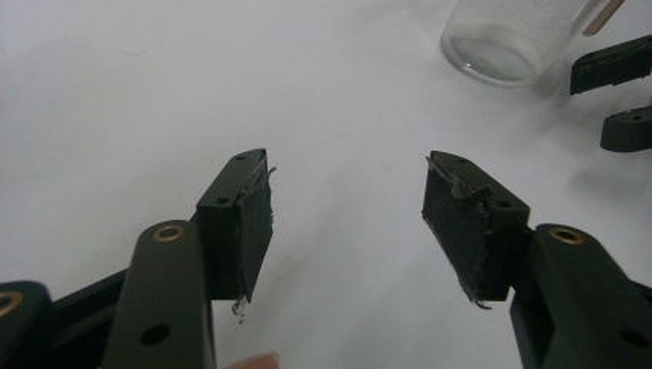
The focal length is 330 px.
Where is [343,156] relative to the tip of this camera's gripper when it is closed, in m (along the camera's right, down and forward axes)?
(0.005, -0.011, 0.072)

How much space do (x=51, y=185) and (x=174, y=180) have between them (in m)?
0.052

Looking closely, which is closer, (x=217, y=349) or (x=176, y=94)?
(x=217, y=349)

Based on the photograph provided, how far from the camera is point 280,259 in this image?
14.3 centimetres

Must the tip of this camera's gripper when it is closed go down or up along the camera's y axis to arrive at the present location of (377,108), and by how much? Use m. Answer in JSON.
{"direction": "up", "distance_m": 0.042}

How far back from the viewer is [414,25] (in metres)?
0.262

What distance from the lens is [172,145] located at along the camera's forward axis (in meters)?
0.168

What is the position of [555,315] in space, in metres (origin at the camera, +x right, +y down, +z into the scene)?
(0.040, 0.023, 0.057)

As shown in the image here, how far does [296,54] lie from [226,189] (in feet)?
0.540

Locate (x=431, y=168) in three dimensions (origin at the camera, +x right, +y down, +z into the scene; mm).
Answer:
(33, -5, 103)

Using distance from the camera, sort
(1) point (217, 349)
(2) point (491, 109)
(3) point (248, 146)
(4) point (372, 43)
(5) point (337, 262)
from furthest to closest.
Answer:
1. (4) point (372, 43)
2. (2) point (491, 109)
3. (3) point (248, 146)
4. (5) point (337, 262)
5. (1) point (217, 349)

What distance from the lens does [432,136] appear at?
19.7cm

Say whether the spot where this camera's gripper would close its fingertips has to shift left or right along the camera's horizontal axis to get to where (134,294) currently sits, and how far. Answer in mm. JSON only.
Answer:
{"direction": "left", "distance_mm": 38}

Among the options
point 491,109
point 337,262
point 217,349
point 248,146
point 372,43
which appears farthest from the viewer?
point 372,43

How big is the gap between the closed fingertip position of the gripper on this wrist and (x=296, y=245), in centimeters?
5.4

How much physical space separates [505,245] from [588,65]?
0.193 metres

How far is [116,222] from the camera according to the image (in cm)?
14.2

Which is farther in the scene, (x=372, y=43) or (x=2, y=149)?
(x=372, y=43)

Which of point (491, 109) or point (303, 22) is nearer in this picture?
point (491, 109)

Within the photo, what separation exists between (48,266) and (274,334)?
0.092 m

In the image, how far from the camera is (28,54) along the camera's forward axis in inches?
7.41

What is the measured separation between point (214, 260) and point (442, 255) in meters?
0.111

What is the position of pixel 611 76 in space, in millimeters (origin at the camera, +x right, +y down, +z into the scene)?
(173, -66, 200)

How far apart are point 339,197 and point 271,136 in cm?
5.1

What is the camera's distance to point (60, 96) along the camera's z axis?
0.175 metres

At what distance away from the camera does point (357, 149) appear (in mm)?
183

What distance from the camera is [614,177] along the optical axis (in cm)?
20.0
